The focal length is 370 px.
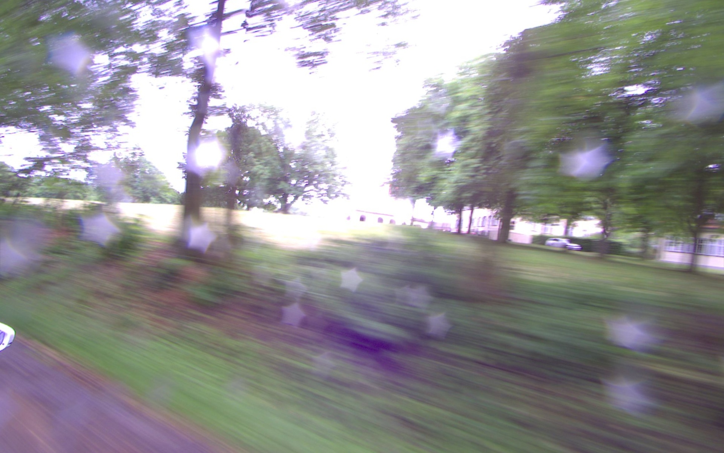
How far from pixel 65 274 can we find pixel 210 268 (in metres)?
3.24

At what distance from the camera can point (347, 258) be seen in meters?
6.10

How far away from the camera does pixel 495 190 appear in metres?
4.71

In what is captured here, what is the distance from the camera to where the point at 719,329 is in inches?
136

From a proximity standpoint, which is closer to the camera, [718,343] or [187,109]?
[718,343]

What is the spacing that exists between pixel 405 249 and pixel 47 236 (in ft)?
34.0

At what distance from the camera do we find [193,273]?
20.8 ft

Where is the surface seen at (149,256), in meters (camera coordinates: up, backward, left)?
(-0.40, -7.72, 4.45)

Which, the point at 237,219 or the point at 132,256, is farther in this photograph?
the point at 132,256

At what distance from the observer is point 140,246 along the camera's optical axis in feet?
25.2

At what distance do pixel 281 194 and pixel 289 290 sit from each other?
6716cm

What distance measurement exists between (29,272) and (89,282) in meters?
1.67

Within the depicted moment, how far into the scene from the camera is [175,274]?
251 inches

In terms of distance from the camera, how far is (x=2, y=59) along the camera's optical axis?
4.93 metres

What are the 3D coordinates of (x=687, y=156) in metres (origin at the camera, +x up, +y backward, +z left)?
(0.76, -3.70, -3.22)

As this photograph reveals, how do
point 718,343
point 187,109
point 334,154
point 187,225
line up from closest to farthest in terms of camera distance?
point 718,343
point 187,109
point 187,225
point 334,154

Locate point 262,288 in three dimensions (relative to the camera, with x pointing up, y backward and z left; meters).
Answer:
(-0.78, -5.83, 1.59)

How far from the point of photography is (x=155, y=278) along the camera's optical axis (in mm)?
6787

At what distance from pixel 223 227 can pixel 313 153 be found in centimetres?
6270

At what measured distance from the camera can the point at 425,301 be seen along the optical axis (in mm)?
4729

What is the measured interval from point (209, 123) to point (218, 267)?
2.31 meters

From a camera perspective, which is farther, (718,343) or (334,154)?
(334,154)

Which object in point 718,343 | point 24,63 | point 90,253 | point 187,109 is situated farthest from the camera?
point 90,253
